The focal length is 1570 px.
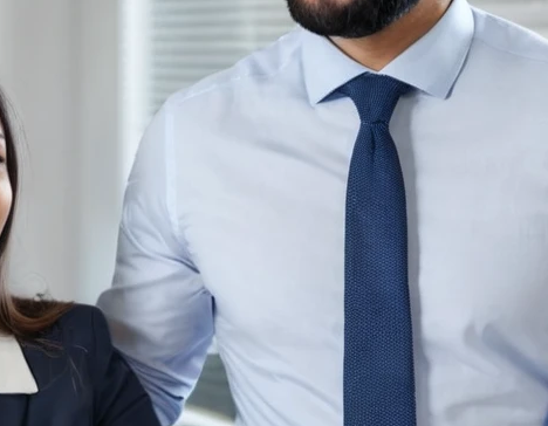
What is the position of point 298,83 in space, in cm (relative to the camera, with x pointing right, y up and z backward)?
(3, 17, -209)

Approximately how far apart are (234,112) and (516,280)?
0.45m

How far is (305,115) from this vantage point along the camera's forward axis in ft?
6.75

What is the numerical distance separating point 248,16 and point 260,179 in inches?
126

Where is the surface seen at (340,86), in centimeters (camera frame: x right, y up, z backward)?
(9, 16, -202)

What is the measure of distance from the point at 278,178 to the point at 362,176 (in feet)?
0.44

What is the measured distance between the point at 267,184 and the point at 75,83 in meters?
4.23

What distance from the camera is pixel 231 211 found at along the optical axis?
2050mm

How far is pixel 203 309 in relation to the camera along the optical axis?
2160 mm

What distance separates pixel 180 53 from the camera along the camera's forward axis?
5611 mm

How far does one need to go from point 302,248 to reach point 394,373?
0.22 m

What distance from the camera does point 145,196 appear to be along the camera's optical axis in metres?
2.14

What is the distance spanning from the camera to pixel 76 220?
6.16 meters

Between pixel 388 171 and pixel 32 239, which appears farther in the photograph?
pixel 32 239

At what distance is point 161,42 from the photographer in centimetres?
575

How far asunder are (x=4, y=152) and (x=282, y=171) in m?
0.41

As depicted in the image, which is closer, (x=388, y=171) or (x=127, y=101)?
(x=388, y=171)

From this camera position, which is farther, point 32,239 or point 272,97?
point 32,239

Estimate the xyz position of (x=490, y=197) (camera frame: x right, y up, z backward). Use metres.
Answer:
(0.27, 0.02, -1.96)

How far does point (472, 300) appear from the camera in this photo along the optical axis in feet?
6.32

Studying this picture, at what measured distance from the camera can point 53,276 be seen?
6.17 meters
